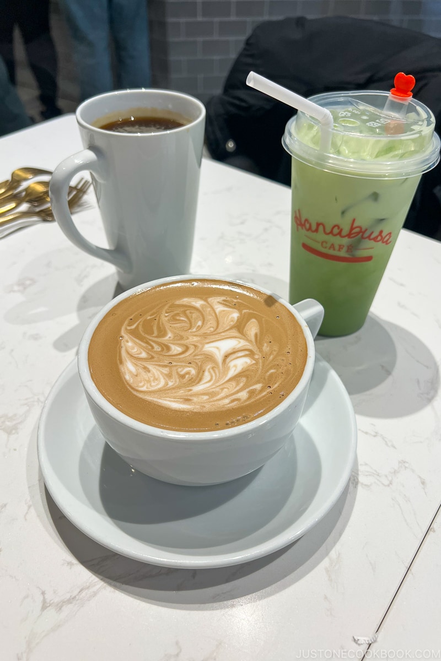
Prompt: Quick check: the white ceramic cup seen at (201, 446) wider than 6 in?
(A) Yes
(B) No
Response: (B) No

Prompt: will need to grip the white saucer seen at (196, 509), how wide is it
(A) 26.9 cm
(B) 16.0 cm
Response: (B) 16.0 cm

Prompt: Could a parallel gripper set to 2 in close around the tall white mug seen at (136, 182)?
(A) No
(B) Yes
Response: (A) No

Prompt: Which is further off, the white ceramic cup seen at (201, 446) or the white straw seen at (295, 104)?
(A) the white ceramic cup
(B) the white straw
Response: (B) the white straw

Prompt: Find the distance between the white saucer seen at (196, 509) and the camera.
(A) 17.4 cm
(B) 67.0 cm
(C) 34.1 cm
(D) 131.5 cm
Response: (C) 34.1 cm

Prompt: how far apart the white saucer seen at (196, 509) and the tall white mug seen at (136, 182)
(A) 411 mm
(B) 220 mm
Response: (B) 220 mm

